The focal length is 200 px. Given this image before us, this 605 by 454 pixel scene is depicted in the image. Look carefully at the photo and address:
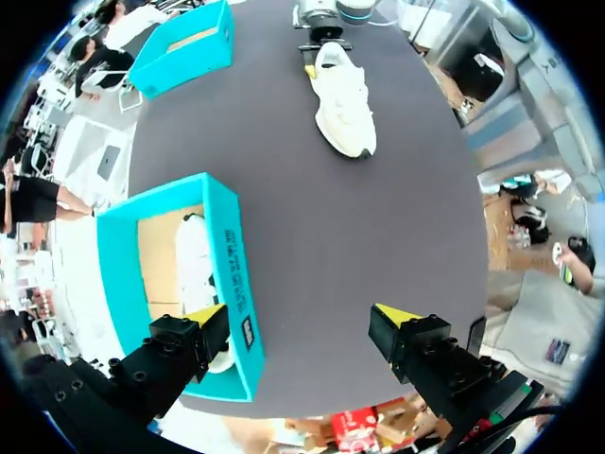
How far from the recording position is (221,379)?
11.55 inches

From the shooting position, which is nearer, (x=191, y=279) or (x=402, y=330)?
(x=402, y=330)

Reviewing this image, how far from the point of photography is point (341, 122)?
12.76 inches

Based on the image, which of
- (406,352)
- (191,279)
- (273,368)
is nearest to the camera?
(406,352)

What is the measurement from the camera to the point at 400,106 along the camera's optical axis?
0.399m

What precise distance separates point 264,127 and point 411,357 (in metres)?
0.456

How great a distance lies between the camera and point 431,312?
0.380 meters

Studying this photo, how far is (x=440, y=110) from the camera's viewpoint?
40.0 cm

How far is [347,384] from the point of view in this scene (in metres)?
0.374

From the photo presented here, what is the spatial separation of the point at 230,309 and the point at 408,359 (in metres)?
0.253

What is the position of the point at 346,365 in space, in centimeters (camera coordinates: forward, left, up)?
(37.6, -10.5, -30.7)

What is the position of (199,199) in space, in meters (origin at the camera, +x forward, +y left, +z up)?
(0.348, 0.194, 0.062)

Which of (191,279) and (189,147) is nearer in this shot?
(191,279)

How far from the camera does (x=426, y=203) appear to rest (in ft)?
1.279

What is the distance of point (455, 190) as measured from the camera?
1.284 feet

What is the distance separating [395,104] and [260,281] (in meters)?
0.538

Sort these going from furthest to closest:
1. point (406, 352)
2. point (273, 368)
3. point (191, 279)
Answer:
1. point (273, 368)
2. point (191, 279)
3. point (406, 352)

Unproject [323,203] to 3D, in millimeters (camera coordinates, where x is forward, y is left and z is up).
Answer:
(389, -45, 54)

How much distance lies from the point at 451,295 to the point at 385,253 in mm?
237

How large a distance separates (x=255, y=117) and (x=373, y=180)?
298 mm

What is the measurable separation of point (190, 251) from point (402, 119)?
551 millimetres

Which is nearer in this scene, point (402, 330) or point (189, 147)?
point (402, 330)

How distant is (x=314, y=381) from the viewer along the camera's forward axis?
37.4 centimetres
